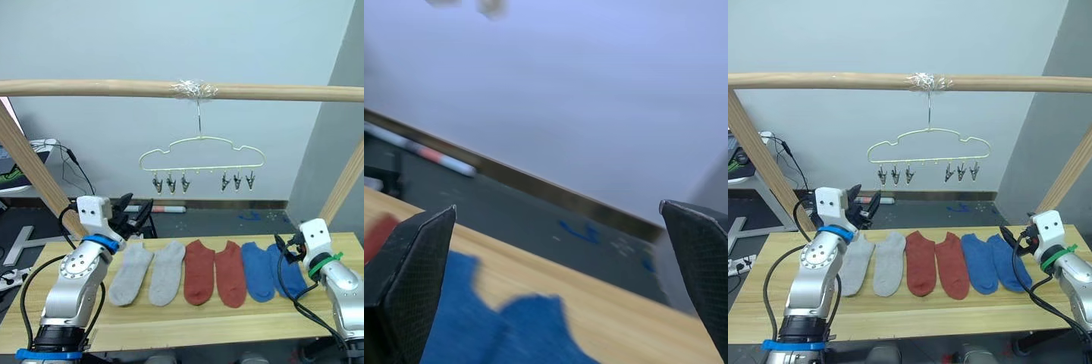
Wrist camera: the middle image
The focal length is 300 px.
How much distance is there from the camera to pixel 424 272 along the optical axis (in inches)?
2.90

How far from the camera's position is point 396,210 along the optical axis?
0.300 m

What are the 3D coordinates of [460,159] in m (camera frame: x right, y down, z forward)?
(-0.383, -0.100, 1.314)

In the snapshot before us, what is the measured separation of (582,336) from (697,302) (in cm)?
18.7

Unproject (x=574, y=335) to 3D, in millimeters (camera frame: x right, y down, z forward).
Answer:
(23, 126, 243)

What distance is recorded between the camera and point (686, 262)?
0.090m

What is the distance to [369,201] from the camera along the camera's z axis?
0.985 feet

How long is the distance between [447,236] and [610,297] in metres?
0.223

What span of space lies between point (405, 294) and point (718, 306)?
7.4 cm

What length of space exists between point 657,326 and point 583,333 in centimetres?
7.2

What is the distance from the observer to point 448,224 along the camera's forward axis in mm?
97

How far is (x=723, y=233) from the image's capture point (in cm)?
7.3

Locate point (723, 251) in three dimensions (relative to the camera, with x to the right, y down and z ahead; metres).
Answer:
(0.043, 0.017, 0.072)

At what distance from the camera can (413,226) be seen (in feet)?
0.249

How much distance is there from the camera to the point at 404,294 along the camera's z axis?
63mm

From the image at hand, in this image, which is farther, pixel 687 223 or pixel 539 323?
pixel 539 323

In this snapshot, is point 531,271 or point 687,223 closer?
point 687,223

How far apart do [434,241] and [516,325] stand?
0.181 metres

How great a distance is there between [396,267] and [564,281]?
0.233m

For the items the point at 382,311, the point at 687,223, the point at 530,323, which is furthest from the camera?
the point at 530,323

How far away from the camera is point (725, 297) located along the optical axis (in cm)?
7.1

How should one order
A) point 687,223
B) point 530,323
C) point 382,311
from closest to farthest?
point 382,311 → point 687,223 → point 530,323

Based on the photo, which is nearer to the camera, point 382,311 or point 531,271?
point 382,311
